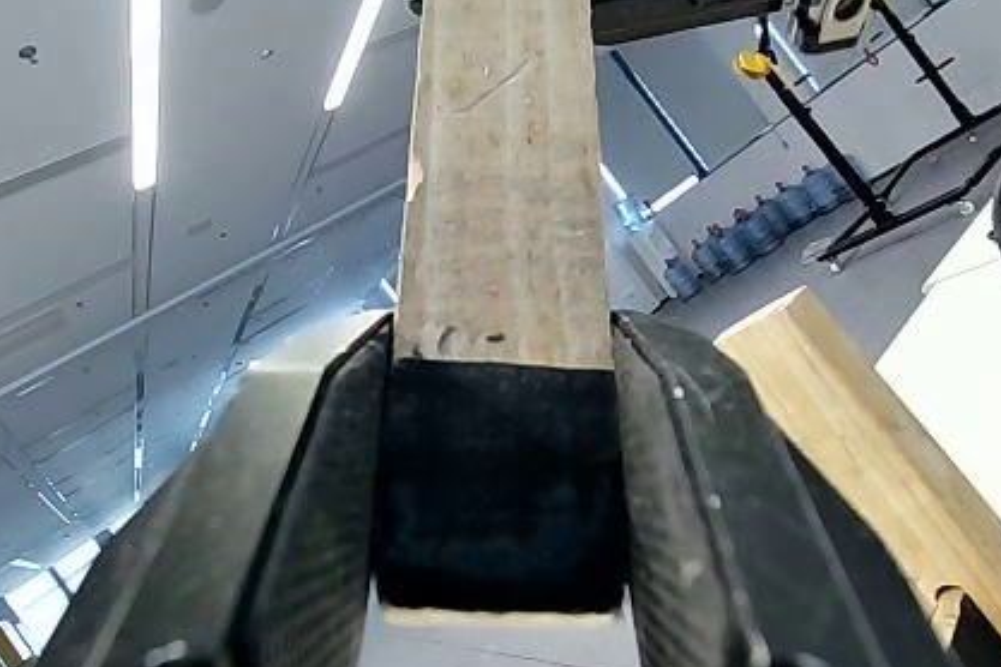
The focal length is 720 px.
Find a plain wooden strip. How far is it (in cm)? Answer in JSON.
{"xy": [505, 229], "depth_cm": 10.0}
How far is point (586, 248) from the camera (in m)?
0.099
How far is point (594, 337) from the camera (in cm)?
9.0
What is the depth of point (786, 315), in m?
0.216
